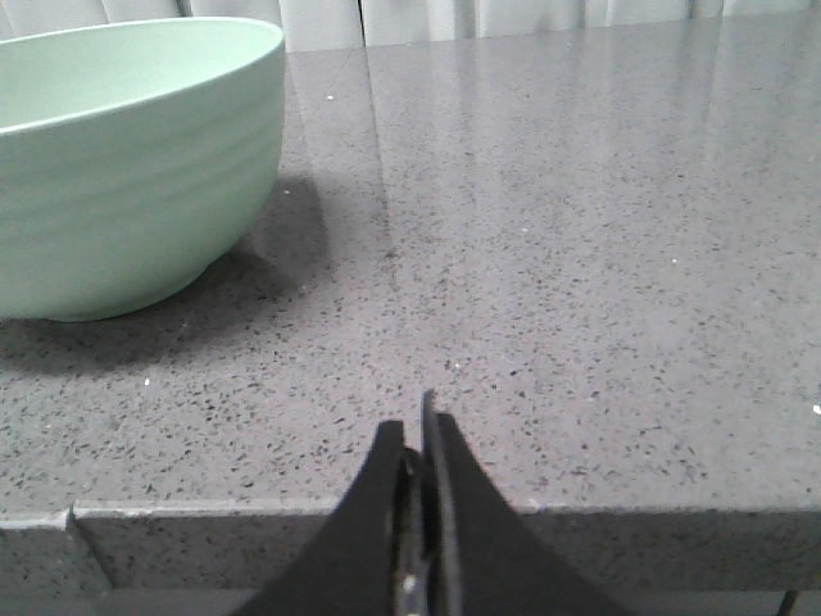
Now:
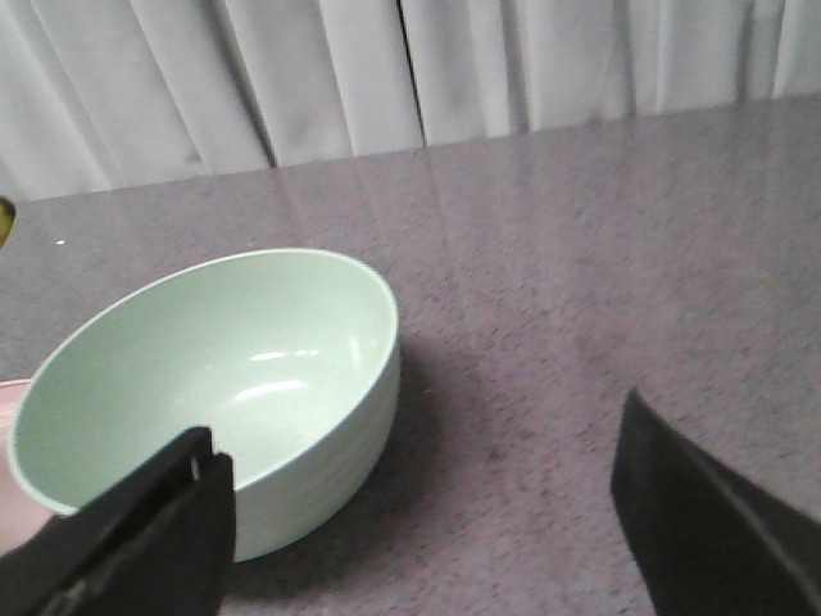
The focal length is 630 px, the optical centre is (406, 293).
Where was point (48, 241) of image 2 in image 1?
out of view
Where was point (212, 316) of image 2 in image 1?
[69, 96]
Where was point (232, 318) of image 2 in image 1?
[95, 104]
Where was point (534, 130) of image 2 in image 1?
[479, 36]
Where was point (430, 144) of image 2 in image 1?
[369, 45]
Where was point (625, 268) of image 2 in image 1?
[560, 123]
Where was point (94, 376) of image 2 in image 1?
out of view
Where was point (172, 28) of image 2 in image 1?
out of view
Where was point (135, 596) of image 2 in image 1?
on the gripper
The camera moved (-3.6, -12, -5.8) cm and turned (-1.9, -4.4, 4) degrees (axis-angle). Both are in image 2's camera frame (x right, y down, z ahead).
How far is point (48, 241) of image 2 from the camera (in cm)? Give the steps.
Match in image 1: out of view, so can't triangulate
Depth by eye: about 73.8 cm
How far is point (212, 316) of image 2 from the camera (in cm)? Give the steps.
Match in image 1: (69, 96)
Lens distortion: small
With the camera's turn undone = (69, 96) rotated by (1.9, 4.4, -4) degrees = (113, 103)
Disparity in y = 103 - 316 = -213 px
Pixels from centre = 103 - 293 = -190 px
Depth = (focal length * move down - pixels from centre * move ahead) / disparity = (630 * (-12) - (-190) * (-5.8)) / (-213) = (-7560 - 1102) / (-213) = -8662 / (-213) = 40.7 cm
